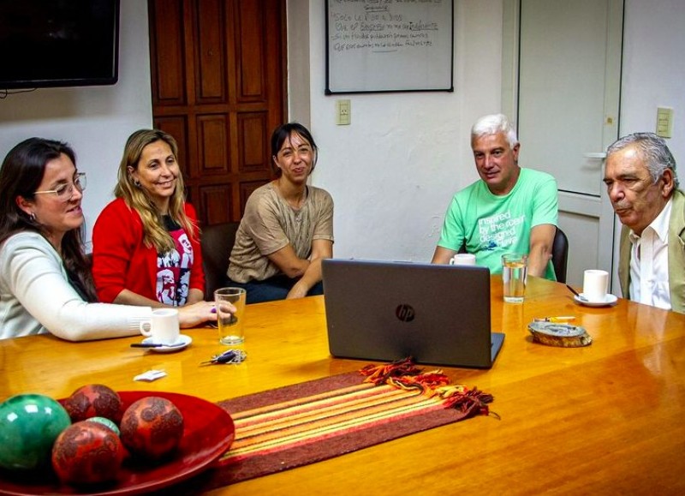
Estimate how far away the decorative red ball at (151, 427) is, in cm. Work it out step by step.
Opposite edges: (119, 427), (183, 427)
Real size: about 10.0 cm
Size in pixels = 183 - 119 = 64 px
Focal length: about 860 px
Distance = focal length * real size / size in pixels = 860 * 10.0 / 64 = 134.4 cm
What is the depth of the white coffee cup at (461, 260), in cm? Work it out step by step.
Opposite edges: (450, 260), (475, 261)
Real size: about 7.9 cm
Size in pixels = sqrt((475 - 450)^2 + (261 - 260)^2) = 25 px
Distance = focal length * real size / size in pixels = 860 * 7.9 / 25 = 271.8 cm
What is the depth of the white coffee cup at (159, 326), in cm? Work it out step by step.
Opposite edges: (139, 326), (179, 326)
Real size: about 9.6 cm
Size in pixels = 179 - 139 = 40 px
Distance = focal length * real size / size in pixels = 860 * 9.6 / 40 = 206.4 cm
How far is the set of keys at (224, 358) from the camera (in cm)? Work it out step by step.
Opposite edges: (201, 363), (245, 360)
Real size: about 10.0 cm
Size in pixels = sqrt((245 - 201)^2 + (363 - 360)^2) = 44 px
Distance = focal length * real size / size in pixels = 860 * 10.0 / 44 = 195.5 cm
